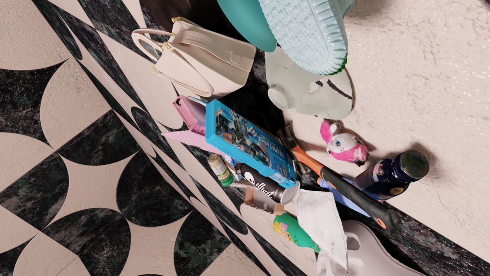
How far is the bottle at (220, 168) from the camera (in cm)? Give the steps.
Opposite edges: (210, 154), (230, 185)
True size ≈ 10.9 cm
Apparent size = √((230 - 210)² + (185 - 154)²) = 37 px
Focal length ≈ 350 px
Depth = focal length × true size / apparent size = 350 × 10.9 / 37 = 103.1 cm
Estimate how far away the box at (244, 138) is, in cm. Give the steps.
Opposite edges: (205, 117), (296, 176)
True size ≈ 22.3 cm
Apparent size = √((296 - 205)² + (176 - 117)²) = 108 px
Depth = focal length × true size / apparent size = 350 × 22.3 / 108 = 72.3 cm
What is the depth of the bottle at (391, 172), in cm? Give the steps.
Opposite edges: (366, 194), (422, 154)
True size ≈ 10.3 cm
Apparent size = √((422 - 366)² + (194 - 154)²) = 69 px
Depth = focal length × true size / apparent size = 350 × 10.3 / 69 = 52.2 cm
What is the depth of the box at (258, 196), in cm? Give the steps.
Opposite edges: (232, 183), (280, 215)
True size ≈ 17.6 cm
Apparent size = √((280 - 232)² + (215 - 183)²) = 58 px
Depth = focal length × true size / apparent size = 350 × 17.6 / 58 = 106.2 cm
